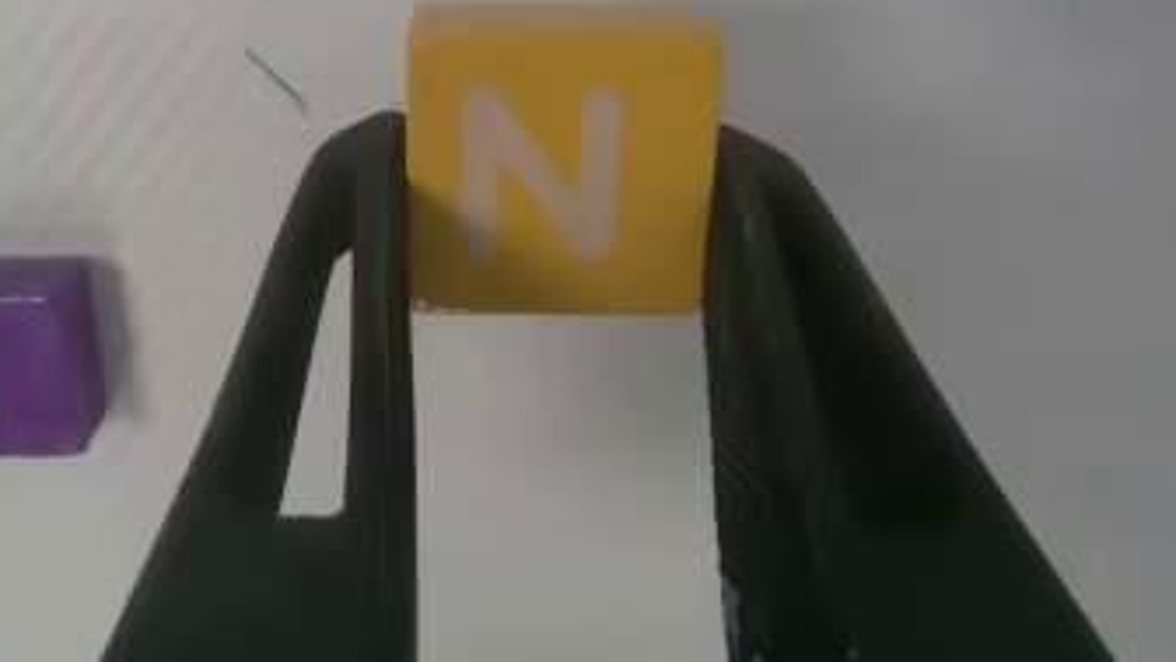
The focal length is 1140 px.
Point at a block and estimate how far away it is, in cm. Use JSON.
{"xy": [565, 92], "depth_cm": 10.6}
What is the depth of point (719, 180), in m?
0.11
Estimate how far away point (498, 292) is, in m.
0.11
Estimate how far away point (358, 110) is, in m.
0.18
